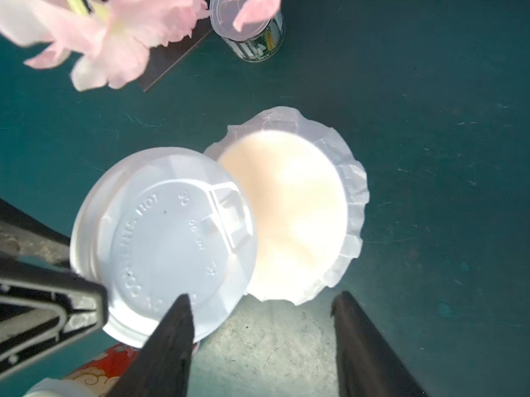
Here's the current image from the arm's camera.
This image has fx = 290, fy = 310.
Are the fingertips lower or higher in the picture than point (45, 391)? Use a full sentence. In the picture, the fingertips appear higher than point (45, 391).
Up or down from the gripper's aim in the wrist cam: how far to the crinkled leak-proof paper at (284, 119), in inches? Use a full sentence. In the wrist camera image, the vertical offset of the crinkled leak-proof paper from the gripper's pointing line is 1.1 inches up.
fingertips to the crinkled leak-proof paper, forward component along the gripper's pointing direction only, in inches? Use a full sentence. The forward offset of the crinkled leak-proof paper from the gripper's fingertips along the tool axis is 4.3 inches.
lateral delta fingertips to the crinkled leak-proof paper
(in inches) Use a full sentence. I need to move sideways to line up with the crinkled leak-proof paper, and the move is 0.6 inches right.
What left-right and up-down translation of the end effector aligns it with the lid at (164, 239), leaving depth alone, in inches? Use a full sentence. To point right at the lid at (164, 239), I need to shift 1.6 inches left and 0.0 inches up.
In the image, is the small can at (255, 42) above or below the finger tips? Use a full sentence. In the image, the small can at (255, 42) is above the finger tips.
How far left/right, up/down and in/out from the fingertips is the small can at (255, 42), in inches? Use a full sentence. For the jaws to reach the small can at (255, 42), they need to travel 0.2 inches left, 2.0 inches up and 10.8 inches forward.
